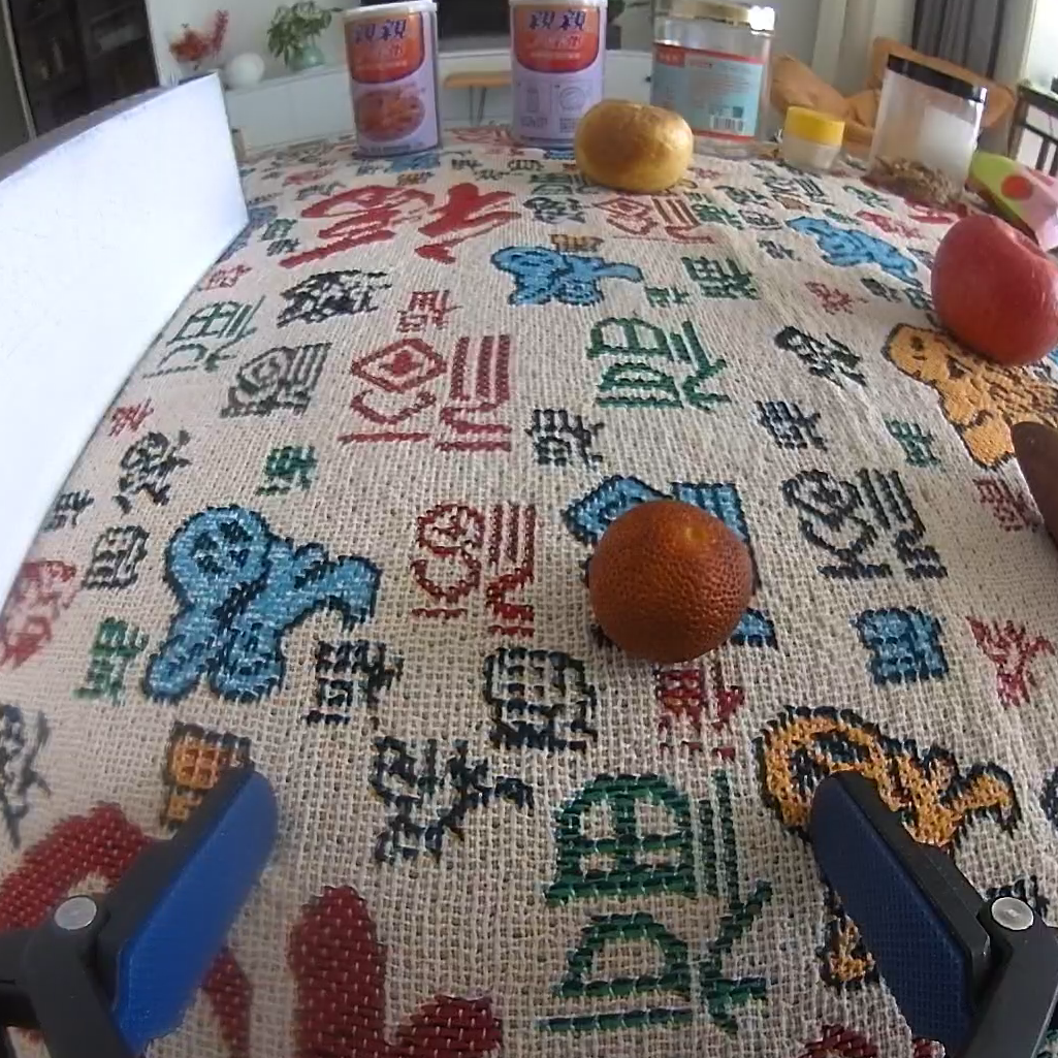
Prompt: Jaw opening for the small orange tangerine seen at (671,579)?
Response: around 0.030 m

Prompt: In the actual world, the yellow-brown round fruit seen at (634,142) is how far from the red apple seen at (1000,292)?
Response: around 0.193 m

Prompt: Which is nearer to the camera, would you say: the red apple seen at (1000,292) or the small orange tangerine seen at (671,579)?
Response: the small orange tangerine

